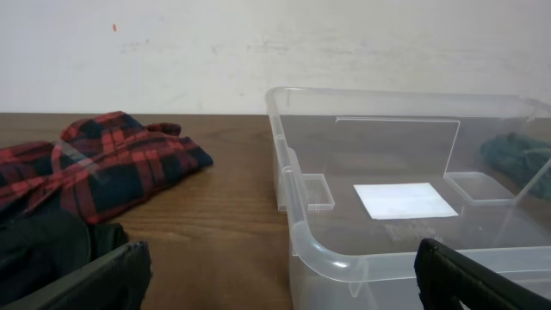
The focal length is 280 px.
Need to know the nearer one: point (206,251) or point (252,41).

Point (206,251).

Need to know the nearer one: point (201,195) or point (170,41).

Point (201,195).

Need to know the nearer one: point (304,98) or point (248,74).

Point (304,98).

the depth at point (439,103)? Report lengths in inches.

Approximately 15.3 inches.

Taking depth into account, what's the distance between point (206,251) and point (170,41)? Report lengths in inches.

Approximately 16.0 inches.

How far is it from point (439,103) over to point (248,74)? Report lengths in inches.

Approximately 13.8 inches.

